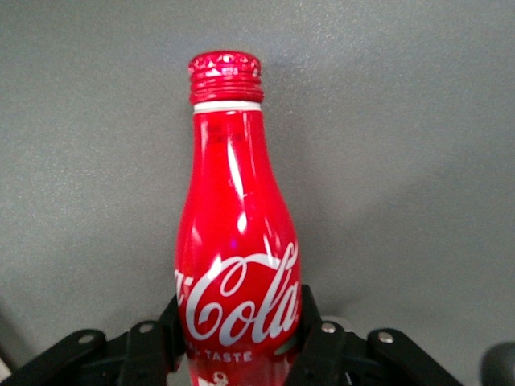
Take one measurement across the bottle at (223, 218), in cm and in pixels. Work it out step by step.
Real size: about 4.1 cm
Endpoints: (181, 218), (290, 218)
Size in the image = 290 - 181 = 109 px
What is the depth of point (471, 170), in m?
0.157
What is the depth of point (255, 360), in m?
0.111
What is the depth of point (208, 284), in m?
0.107
